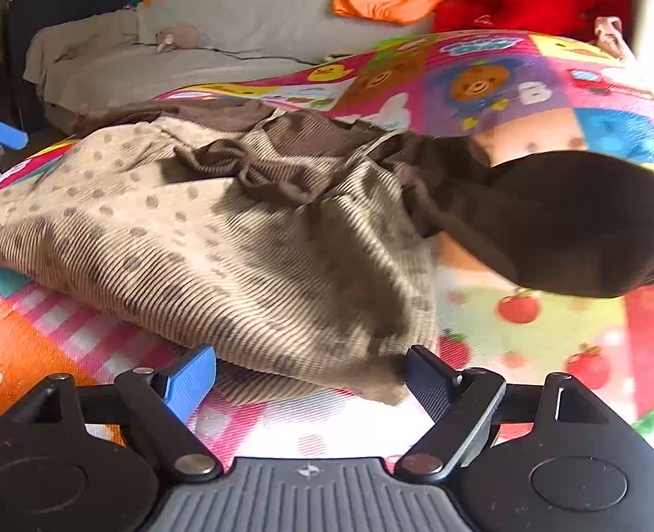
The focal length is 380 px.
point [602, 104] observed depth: 30.3 cm.
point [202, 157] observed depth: 31.5 cm.
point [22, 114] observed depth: 159.3 cm.
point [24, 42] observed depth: 139.9 cm.
